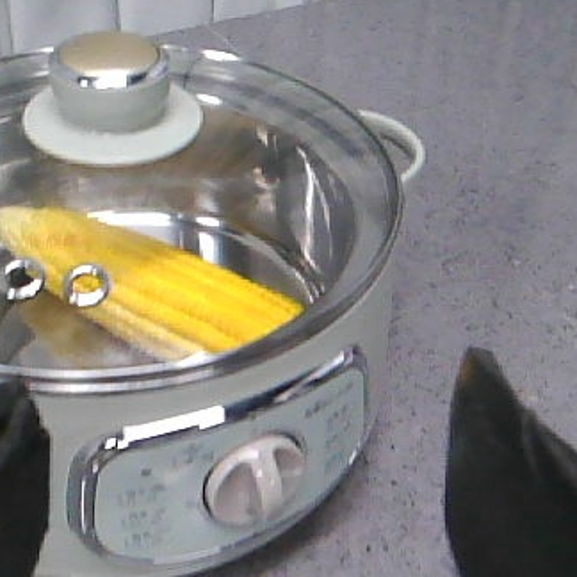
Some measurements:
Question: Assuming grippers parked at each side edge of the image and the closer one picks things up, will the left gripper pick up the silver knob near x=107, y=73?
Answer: Yes.

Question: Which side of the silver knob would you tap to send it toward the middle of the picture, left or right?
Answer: Left.

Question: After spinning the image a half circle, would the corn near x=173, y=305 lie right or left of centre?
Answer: Right.

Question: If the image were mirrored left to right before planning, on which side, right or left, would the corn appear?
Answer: Right.

